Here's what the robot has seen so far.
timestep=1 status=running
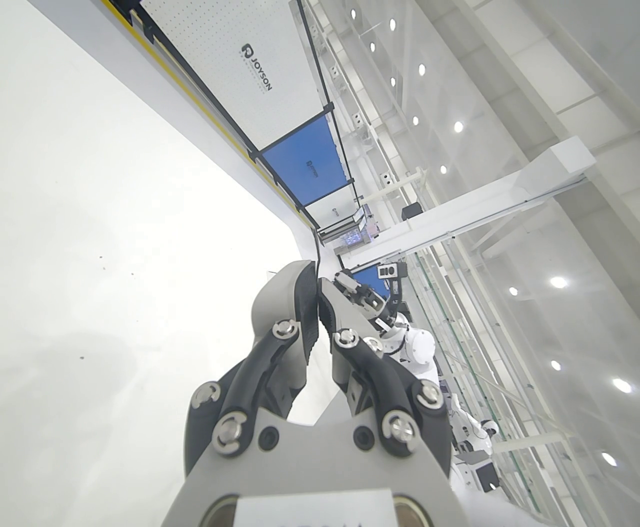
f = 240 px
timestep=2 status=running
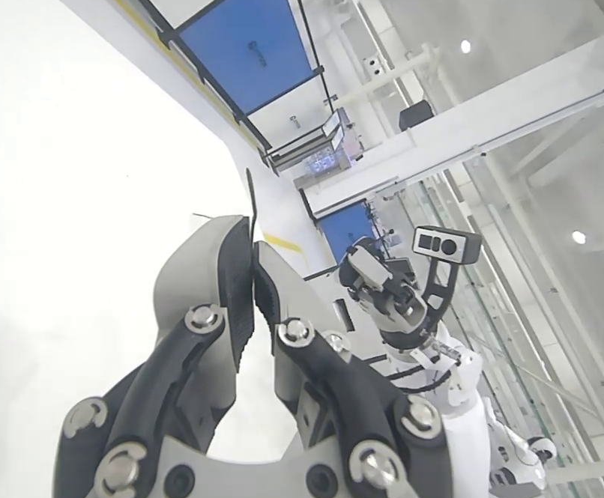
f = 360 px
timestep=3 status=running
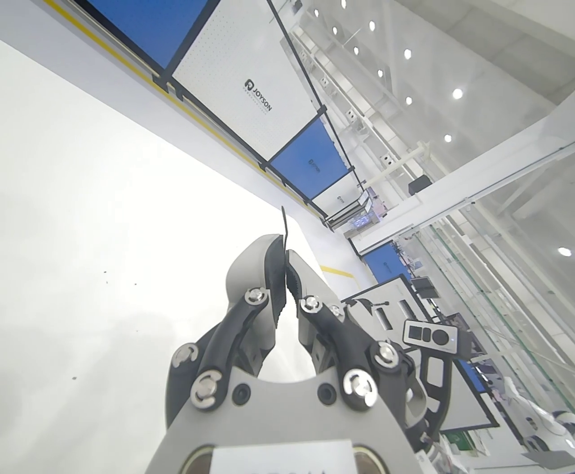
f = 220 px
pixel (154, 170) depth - 1.1 feet.
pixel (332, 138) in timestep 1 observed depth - 8.2 feet.
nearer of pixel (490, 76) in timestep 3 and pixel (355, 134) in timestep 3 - Pixel (490, 76) in timestep 3.
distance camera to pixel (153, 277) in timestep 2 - 1.1 feet.
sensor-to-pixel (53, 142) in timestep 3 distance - 0.7 feet.
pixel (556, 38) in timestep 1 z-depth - 9.1 feet.
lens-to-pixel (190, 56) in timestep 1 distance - 5.4 feet.
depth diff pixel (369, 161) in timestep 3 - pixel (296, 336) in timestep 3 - 15.1 feet.
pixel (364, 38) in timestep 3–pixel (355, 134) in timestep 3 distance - 6.7 feet.
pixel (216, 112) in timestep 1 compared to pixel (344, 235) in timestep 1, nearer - Pixel (216, 112) in timestep 1.
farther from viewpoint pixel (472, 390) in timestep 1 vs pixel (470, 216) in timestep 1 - Pixel (472, 390) in timestep 1.
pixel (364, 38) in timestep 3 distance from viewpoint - 15.2 feet.
